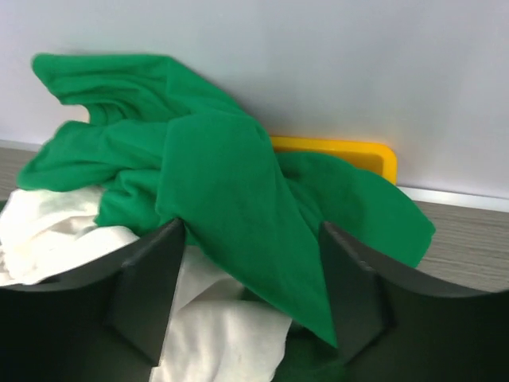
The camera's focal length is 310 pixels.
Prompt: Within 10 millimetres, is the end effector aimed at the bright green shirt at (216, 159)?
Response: no

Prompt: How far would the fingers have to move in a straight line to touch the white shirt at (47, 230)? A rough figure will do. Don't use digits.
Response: one hundred forty-six millimetres

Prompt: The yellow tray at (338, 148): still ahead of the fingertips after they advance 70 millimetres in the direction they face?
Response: yes

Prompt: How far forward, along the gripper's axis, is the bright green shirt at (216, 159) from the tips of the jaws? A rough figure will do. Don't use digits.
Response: thirty-six millimetres

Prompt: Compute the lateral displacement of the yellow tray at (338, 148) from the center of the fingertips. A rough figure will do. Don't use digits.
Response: seventy-nine millimetres to the right

